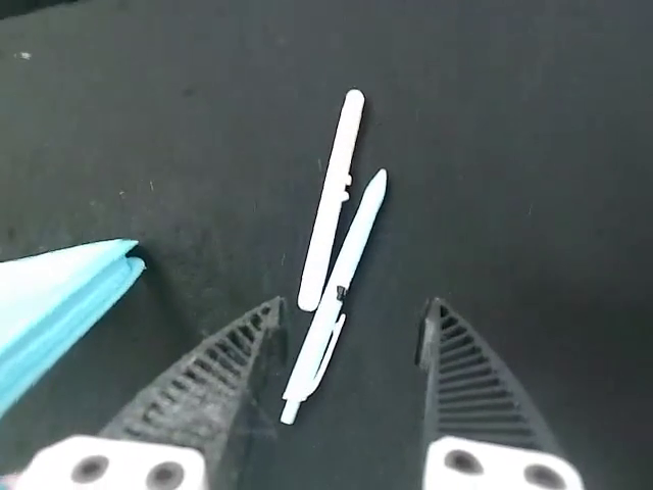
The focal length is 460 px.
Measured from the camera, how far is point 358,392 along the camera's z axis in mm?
222

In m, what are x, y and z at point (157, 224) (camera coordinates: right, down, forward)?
(-0.109, -0.013, 0.282)

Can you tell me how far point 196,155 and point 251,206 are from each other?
57mm

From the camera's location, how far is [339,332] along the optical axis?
0.234 m

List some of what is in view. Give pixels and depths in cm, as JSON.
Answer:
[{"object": "white pen", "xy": [329, 200], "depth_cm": 26.0}, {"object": "pale blue pen", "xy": [357, 239], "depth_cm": 24.7}]

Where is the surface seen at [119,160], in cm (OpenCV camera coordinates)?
(-14.4, -5.6, 30.7)

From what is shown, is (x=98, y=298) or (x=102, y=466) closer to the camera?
(x=102, y=466)

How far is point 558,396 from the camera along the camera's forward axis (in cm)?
20.3

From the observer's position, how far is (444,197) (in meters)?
0.250

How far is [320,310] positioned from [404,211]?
2.79 inches

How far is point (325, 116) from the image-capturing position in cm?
28.6

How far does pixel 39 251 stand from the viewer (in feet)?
0.959

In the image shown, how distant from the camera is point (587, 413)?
0.651 ft

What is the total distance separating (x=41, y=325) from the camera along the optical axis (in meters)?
0.192

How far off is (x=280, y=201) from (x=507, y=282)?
13.3 centimetres

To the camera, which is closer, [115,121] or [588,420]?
[588,420]

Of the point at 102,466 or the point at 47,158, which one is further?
the point at 47,158

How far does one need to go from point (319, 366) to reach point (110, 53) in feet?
0.941
